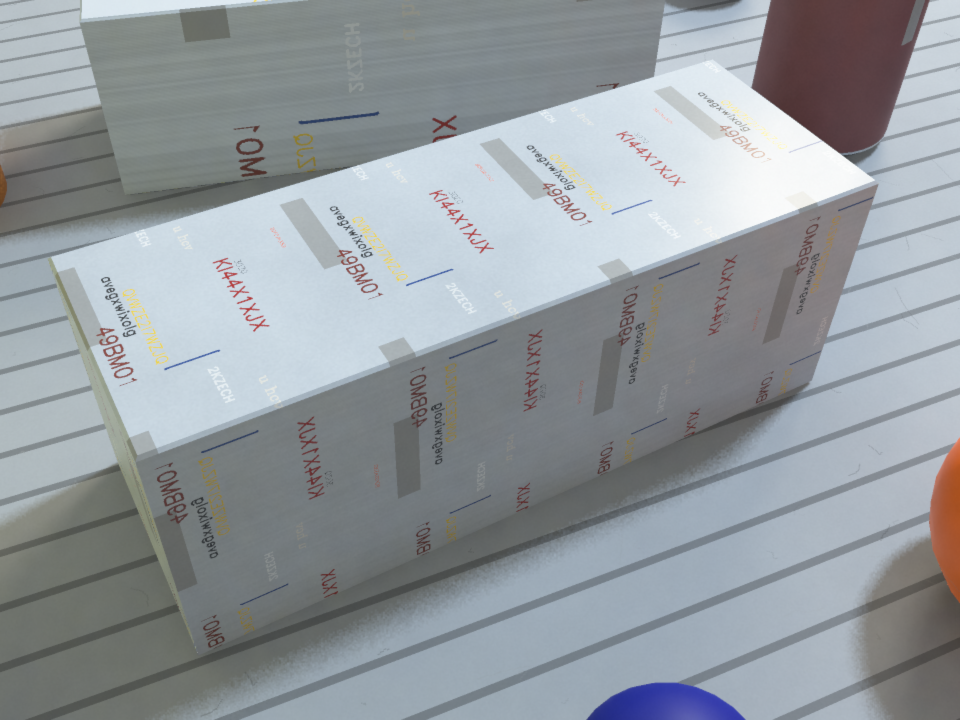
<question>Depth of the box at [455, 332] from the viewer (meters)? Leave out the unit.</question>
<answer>0.23</answer>
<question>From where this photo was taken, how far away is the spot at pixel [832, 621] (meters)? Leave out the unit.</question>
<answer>0.27</answer>
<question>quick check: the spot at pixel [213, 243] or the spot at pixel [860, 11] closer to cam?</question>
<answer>spot at pixel [213, 243]</answer>
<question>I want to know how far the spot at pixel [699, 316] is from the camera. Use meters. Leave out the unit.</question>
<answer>0.27</answer>
